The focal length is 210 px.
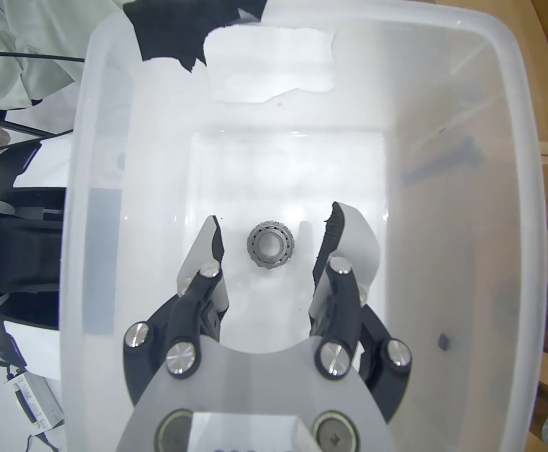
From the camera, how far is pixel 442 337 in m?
0.11

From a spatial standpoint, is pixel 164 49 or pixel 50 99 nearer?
pixel 164 49

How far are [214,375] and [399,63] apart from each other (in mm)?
162

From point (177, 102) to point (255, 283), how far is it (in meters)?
0.15

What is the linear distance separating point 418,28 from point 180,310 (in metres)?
0.16

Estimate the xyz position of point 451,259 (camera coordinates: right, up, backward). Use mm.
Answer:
(103, -23, -108)

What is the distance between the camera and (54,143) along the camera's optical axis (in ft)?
1.45

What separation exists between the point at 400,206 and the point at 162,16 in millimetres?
186

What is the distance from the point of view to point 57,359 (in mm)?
401

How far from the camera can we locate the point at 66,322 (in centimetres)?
7.6

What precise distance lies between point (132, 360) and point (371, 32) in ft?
0.54

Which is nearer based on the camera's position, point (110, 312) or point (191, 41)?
point (191, 41)

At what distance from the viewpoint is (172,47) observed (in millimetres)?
99

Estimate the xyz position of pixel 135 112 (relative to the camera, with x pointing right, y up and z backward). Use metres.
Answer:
(-0.078, 0.063, -0.117)

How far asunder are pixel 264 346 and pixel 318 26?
0.21m

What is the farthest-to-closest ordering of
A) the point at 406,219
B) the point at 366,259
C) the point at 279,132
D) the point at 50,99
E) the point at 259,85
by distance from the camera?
the point at 50,99 → the point at 279,132 → the point at 406,219 → the point at 259,85 → the point at 366,259

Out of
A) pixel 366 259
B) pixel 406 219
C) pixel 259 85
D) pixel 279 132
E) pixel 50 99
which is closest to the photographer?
pixel 366 259

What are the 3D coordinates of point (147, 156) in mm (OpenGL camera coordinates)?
(-107, 55, -178)

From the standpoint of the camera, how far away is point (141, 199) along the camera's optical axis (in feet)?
0.58

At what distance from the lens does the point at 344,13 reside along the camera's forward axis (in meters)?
0.08

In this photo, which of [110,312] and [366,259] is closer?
[366,259]

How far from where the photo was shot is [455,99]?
0.10 meters

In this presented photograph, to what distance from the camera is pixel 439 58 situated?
0.317 feet
